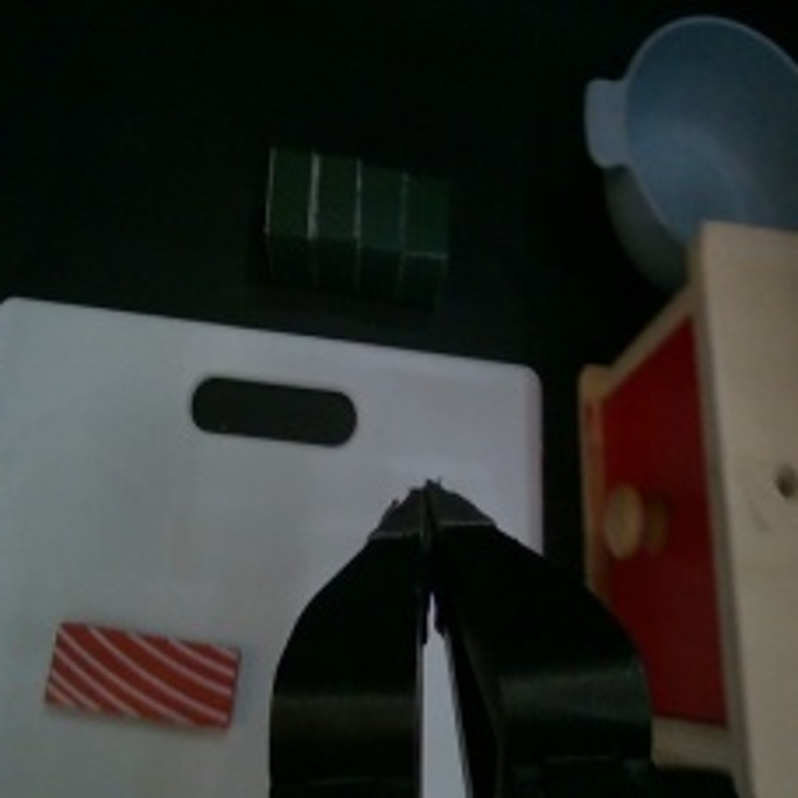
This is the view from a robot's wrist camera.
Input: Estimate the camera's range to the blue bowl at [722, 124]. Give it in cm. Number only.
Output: 28.5
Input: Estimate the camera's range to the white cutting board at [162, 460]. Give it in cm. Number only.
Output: 24.8
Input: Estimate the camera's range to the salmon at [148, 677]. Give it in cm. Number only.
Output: 21.8
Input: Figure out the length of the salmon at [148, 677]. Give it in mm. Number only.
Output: 72
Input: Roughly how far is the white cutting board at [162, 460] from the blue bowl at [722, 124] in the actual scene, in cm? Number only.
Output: 30.8
